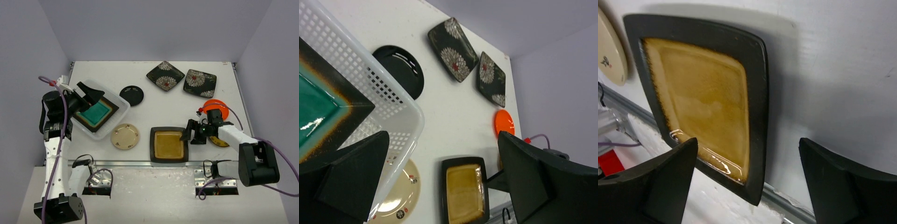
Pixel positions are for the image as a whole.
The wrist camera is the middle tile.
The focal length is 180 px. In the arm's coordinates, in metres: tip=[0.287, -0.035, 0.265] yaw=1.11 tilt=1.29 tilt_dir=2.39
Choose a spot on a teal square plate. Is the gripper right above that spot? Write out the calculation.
Teal square plate: at (317, 102)
Going straight down, the gripper lands at: (342, 153)
Gap right in the picture ≈ -0.057 m
Gap up in the picture ≈ 0.075 m
Picture right, in the arm's axes = (cos(yaw), sin(yaw)) = (cos(1.11), sin(1.11)) = (0.445, 0.896)
Picture up, in the arm's axes = (-sin(yaw), cos(yaw)) = (-0.896, 0.445)
Move = gap right · picture right + gap up · picture up = -0.057 · (0.445, 0.896) + 0.075 · (-0.896, 0.445) = (-0.093, -0.018) m
Goal = tip + move = (0.287, -0.035) + (-0.093, -0.018) = (0.194, -0.053) m
Length of the move = √((-0.093)² + (-0.018)²) = 0.095 m
Lined up (within 0.02 m)? 0.095 ≥ 0.02, so no
